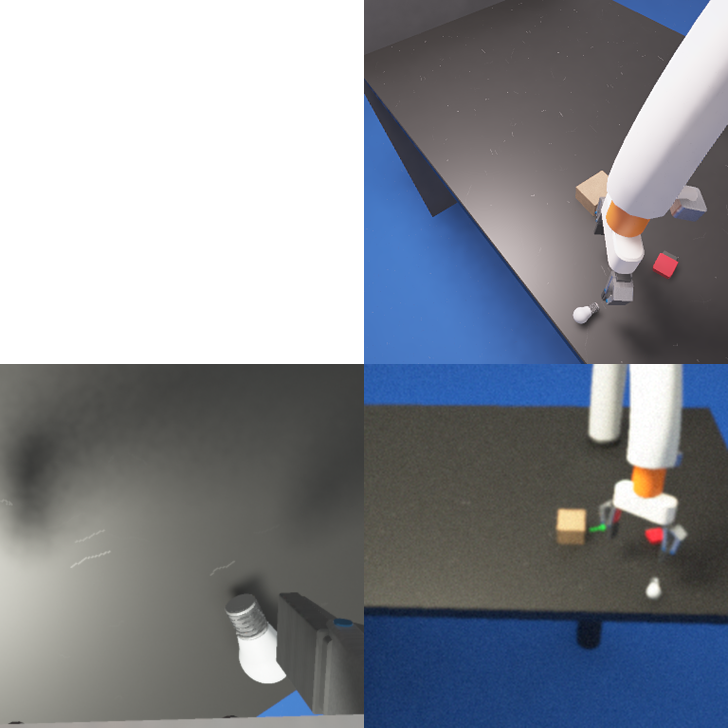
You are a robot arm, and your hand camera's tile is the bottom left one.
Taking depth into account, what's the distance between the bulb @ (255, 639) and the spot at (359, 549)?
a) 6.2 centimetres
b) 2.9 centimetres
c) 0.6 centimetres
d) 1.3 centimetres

a

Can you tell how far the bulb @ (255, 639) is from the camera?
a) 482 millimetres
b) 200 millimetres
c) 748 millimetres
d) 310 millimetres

b

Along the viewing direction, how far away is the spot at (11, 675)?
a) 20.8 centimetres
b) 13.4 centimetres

a

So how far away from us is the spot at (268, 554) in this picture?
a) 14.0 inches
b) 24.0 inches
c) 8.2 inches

c

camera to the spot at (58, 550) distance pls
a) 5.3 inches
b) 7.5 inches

b

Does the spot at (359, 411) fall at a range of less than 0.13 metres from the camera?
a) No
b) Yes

a

